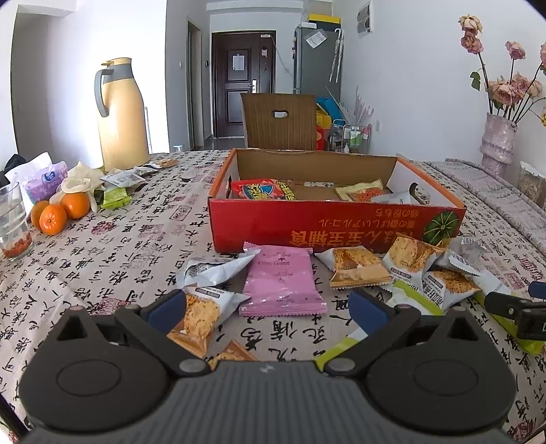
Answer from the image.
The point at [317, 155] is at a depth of 45.1 cm.
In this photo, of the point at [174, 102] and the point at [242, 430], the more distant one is the point at [174, 102].
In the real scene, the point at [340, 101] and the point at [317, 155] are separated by 280.1 cm, point to point.
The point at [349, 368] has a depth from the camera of 5.8 cm.
